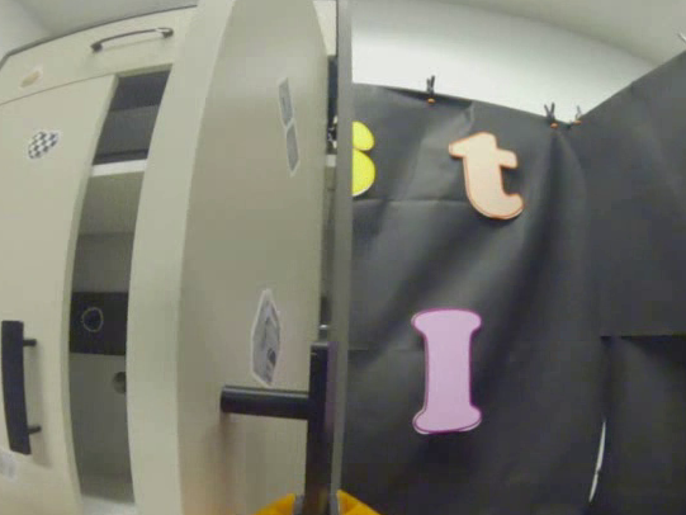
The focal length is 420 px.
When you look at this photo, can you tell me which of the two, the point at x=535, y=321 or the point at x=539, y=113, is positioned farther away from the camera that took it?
point at x=539, y=113
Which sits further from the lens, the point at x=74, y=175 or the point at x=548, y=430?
point at x=548, y=430
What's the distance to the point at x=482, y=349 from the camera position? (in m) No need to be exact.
0.86
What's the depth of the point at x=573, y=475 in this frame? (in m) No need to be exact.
0.77
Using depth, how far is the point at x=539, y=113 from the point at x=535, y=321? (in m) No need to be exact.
0.70
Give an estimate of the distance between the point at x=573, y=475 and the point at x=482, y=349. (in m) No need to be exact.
0.47
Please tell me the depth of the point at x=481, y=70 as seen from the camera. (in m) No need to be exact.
1.10
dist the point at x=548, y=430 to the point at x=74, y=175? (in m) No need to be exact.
1.06
